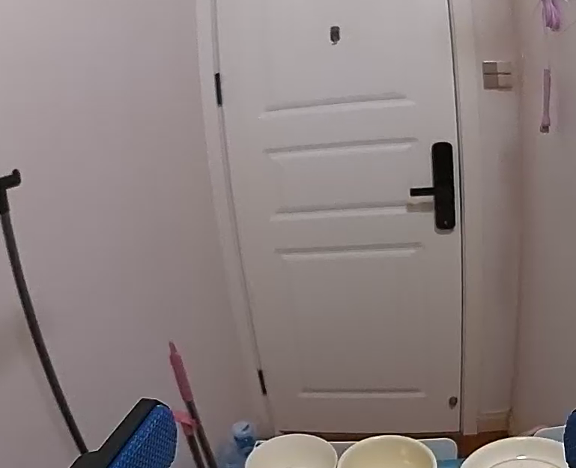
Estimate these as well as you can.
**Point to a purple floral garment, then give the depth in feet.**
I can't spot any purple floral garment.

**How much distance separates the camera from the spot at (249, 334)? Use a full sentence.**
From the lens, the spot at (249, 334) is about 5.3 feet away.

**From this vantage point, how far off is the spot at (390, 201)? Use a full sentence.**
The z-distance from the camera to the spot at (390, 201) is 4.6 feet.

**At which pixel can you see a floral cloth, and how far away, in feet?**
I don't see any floral cloth in this image.

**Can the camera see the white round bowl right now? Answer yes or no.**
Yes.

